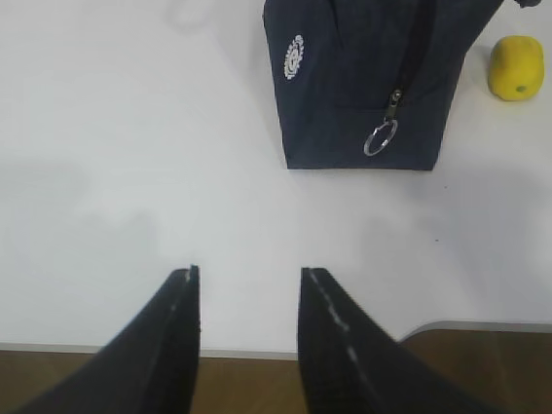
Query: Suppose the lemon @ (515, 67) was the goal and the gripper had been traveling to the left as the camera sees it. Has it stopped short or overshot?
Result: overshot
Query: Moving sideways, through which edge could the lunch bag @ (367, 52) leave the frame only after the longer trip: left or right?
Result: left
